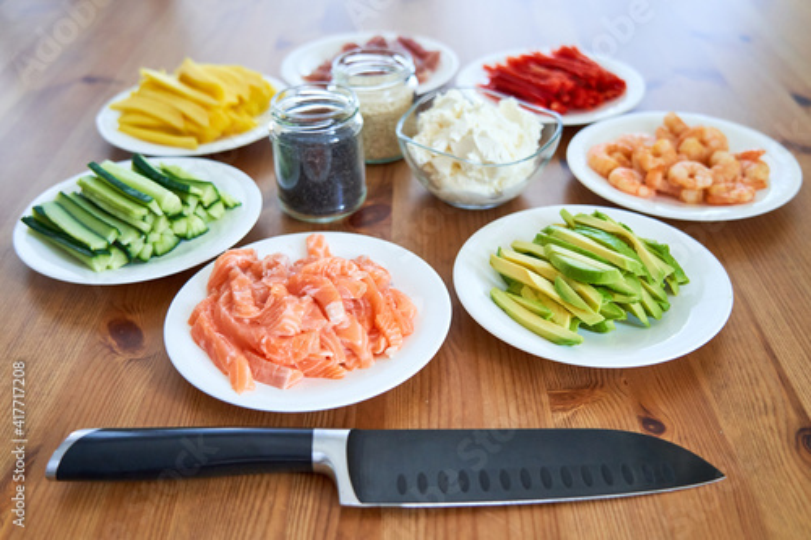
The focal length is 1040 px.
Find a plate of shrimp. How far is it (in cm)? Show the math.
Location: (685, 166)
Edge pixels: (566, 153), (802, 180)
Size in the image = √((802 - 566)² + (180 - 153)²) = 238 px
Real size ≈ 16.9 cm
Distance from the camera = focal length · real size / size in the image = 1040 · 16.9 / 238 = 73.8 cm
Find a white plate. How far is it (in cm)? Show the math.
Location: (317, 388)
Edge pixels: (174, 359), (450, 307)
Size in the image = √((450 - 174)² + (359 - 307)²) = 281 px
Real size ≈ 15.5 cm
Distance from the camera = focal length · real size / size in the image = 1040 · 15.5 / 281 = 57.4 cm
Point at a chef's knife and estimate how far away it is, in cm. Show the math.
Location: (396, 462)
Edge pixels: (55, 453), (722, 477)
Size in the image = √((722 - 55)² + (477 - 453)²) = 667 px
Real size ≈ 33.2 cm
Distance from the camera = focal length · real size / size in the image = 1040 · 33.2 / 667 = 51.8 cm
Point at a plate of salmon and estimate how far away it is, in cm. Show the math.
Location: (307, 323)
Edge pixels: (164, 339), (450, 304)
Size in the image = √((450 - 164)² + (339 - 304)²) = 288 px
Real size ≈ 16.0 cm
Distance from the camera = focal length · real size / size in the image = 1040 · 16.0 / 288 = 57.8 cm
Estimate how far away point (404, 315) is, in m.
0.590
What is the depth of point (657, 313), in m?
0.605
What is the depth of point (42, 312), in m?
0.641
